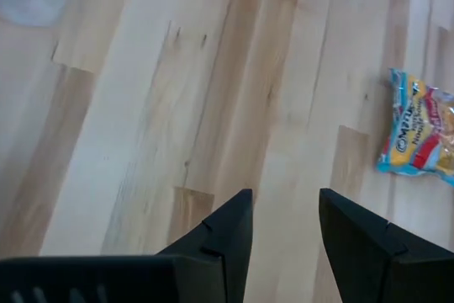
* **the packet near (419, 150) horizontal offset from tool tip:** Right by 7.5 inches
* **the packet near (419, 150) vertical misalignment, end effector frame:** Down by 2.3 inches
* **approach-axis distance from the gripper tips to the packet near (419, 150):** 9.0 inches
